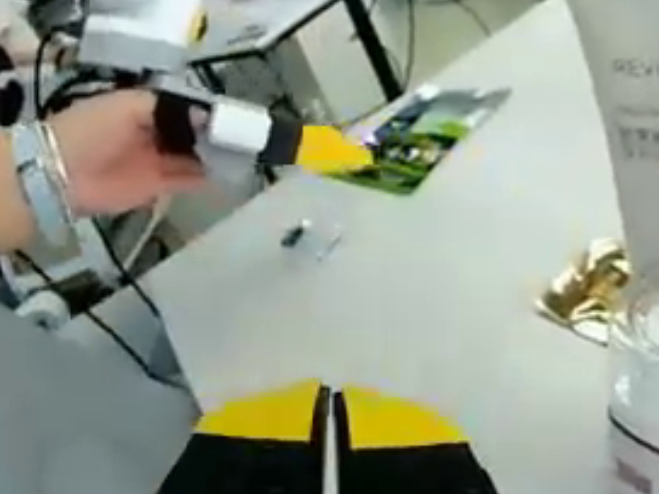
Tell me the distance between the camera and the spot at x=199, y=347. Measure in cm.
I'd estimate 36.7 centimeters.
depth from camera for the spot at x=316, y=134
Measure in cm.
It's 28.9 centimeters away.
Which is nearer to the camera, would you say: the spot at x=405, y=461 or the spot at x=454, y=134?
It's the spot at x=405, y=461.
Tell me the distance between the camera and the spot at x=405, y=366. Measure in cm.
Approximately 27.5 centimeters.
Work out how far the spot at x=570, y=270 is from the camera's viewpoint. Measure in cm.
26.8 centimeters, roughly.
So how far away from us is the spot at x=258, y=216 in this picture in cm?
The depth is 48.2 centimeters.
